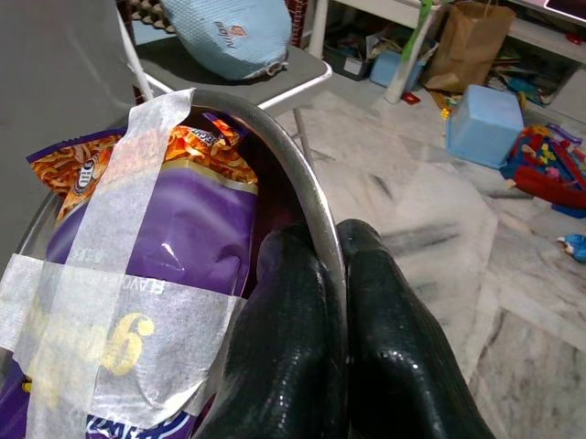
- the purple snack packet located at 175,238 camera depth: 4.1 inches
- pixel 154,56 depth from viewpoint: 31.6 inches
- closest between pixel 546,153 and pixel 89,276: pixel 89,276
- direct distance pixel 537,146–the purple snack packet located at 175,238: 68.8 inches
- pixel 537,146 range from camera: 58.7 inches
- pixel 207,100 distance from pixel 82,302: 3.0 inches
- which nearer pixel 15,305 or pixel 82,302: pixel 82,302
